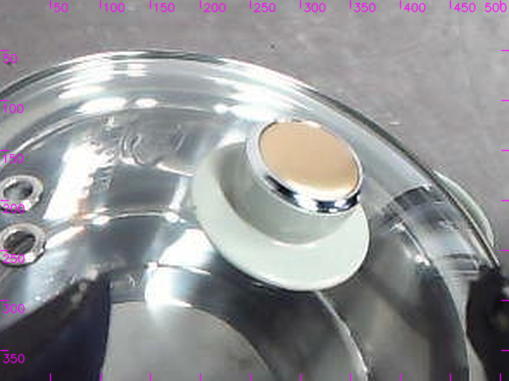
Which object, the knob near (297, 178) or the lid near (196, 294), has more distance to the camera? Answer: Comparing the lid near (196, 294) and the knob near (297, 178), the more distant object is the lid.
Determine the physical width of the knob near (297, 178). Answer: The width across the knob near (297, 178) works out to 56 millimeters.
